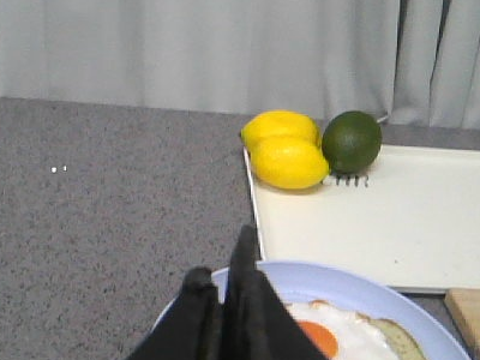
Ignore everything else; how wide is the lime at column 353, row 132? Best guess: 6.5 centimetres.
